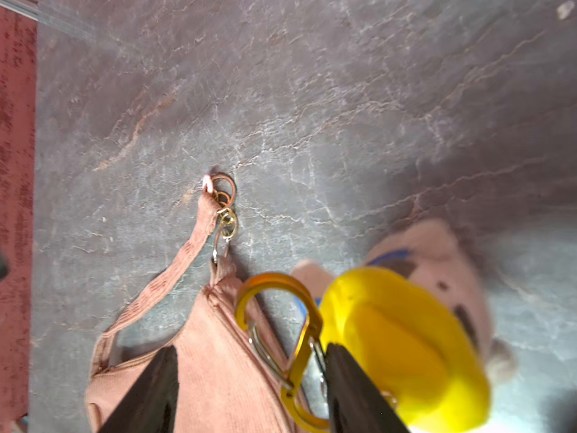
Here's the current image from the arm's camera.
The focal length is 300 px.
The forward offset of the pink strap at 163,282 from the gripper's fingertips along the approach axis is 17.0 centimeters.
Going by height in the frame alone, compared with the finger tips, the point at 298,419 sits lower.
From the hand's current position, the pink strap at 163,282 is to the left.
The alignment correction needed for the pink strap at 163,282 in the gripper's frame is 8.5 centimeters left and 12.3 centimeters down.
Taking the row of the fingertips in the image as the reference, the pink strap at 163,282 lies above it.
